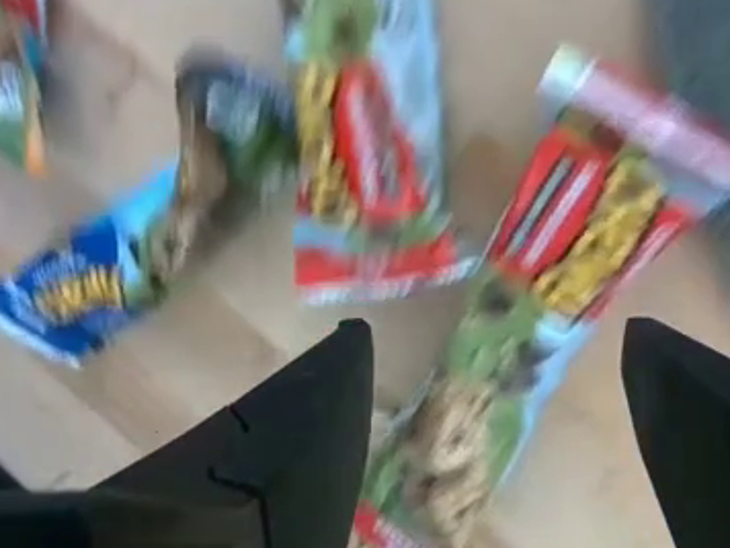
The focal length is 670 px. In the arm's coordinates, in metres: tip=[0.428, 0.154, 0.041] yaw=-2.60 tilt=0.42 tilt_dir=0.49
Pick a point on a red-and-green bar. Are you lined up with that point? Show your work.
Red-and-green bar: at (569, 226)
Going straight down, the gripper lands at: (558, 294)
Error right in the picture: about 0.001 m
Error up in the picture: about 0.013 m
Picture right, in the arm's axes = (cos(yaw), sin(yaw)) = (cos(-2.60), sin(-2.60)) = (-0.857, -0.516)
Picture up, in the arm's axes = (-sin(yaw), cos(yaw)) = (0.516, -0.857)
Move = error right * picture right + error up * picture up = 0.001 * (-0.857, -0.516) + 0.013 * (0.516, -0.857) = (0.006, -0.012) m
New position = tip + move = (0.428, 0.154) + (0.006, -0.012) = (0.434, 0.142) m
Length of the move = sqrt(0.006^2 + (-0.012)^2) = 0.013 m
Lined up (within 0.02 m)? 0.013 < 0.02, so yes
